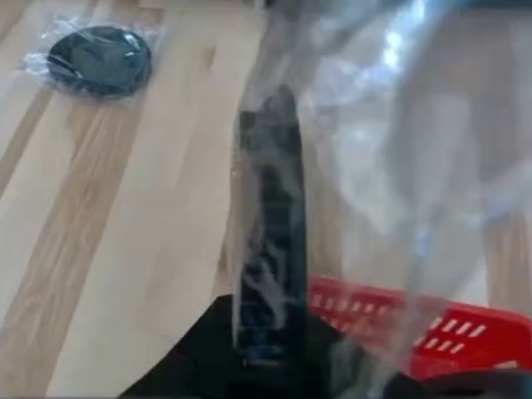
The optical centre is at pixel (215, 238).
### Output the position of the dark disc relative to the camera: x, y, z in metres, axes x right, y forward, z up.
(-0.101, 0.378, 0.162)

